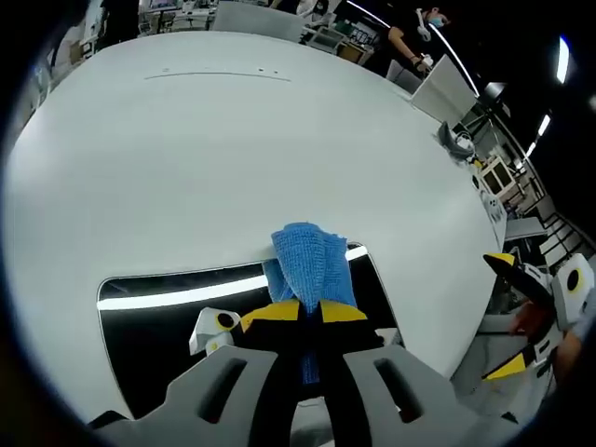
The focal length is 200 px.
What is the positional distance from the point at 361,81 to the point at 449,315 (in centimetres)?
76.6

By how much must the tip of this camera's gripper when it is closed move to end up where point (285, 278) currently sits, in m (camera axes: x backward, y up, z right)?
(-0.005, 0.011, -0.011)

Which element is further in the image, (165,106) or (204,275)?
(165,106)

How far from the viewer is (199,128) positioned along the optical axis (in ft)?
0.60

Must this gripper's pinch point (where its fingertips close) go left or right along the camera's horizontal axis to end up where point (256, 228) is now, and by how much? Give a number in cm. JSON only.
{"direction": "left", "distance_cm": 3.6}

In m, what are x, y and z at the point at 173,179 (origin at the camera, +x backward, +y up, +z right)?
(-0.142, 0.036, -0.116)

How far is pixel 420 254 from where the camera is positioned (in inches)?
8.49

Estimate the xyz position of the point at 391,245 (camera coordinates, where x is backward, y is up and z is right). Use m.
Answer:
(-0.203, -0.028, 0.095)

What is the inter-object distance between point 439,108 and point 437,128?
0.31 meters

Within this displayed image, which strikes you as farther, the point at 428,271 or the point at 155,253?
the point at 428,271

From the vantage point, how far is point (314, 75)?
1.355ft

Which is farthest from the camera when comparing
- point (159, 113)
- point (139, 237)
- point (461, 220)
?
point (461, 220)

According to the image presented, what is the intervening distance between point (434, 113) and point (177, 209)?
4.369 ft

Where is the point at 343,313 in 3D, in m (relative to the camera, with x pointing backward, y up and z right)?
(-0.090, -0.047, 0.019)

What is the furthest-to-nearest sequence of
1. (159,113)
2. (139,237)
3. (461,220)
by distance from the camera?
(461,220)
(159,113)
(139,237)

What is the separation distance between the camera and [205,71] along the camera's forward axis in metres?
0.26

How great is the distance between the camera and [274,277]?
0.13 metres

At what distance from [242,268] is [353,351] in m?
0.09

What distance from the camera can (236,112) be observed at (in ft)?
0.71

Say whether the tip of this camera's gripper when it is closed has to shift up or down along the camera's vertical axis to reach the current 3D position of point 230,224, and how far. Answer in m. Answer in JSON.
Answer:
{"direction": "up", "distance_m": 0.047}

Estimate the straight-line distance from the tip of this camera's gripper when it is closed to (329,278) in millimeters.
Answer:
22

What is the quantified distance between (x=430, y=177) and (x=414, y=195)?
124 mm

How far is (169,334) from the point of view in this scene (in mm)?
86

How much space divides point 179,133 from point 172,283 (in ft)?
0.52

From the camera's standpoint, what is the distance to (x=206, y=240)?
13.1 centimetres

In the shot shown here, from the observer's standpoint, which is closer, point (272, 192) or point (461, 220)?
point (272, 192)

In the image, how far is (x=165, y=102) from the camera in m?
0.18
